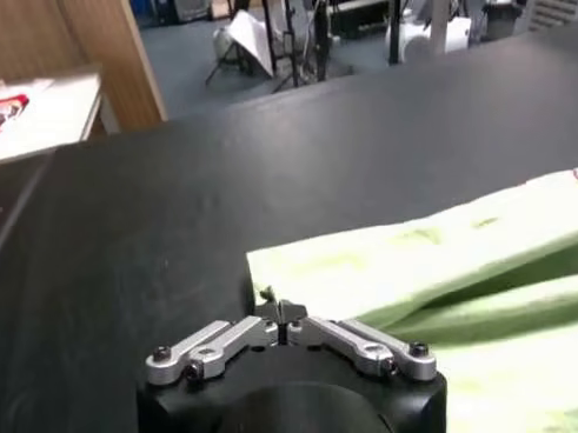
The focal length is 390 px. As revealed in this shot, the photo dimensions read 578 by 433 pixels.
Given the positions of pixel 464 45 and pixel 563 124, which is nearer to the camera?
pixel 563 124

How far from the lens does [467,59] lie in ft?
2.124

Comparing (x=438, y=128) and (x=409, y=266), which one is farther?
(x=438, y=128)

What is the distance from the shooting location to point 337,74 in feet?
9.839

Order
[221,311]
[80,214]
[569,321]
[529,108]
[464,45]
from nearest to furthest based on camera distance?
[569,321], [221,311], [80,214], [529,108], [464,45]

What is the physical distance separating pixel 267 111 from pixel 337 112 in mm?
107

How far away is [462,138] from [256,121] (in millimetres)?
275

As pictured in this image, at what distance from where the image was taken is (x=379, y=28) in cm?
385.7

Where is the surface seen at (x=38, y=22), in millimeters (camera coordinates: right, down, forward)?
(-777, -599, 1139)

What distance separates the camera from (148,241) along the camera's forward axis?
381 mm

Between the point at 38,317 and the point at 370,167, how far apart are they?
0.358 meters

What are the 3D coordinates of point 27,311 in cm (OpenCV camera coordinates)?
(-23.2, 8.4, 32.6)

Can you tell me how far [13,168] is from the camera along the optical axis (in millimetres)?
556

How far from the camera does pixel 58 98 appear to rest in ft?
2.749

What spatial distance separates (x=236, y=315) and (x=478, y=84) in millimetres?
493

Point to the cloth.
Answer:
(439,254)

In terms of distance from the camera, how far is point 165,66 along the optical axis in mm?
3906

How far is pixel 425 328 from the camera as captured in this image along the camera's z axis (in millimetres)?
265
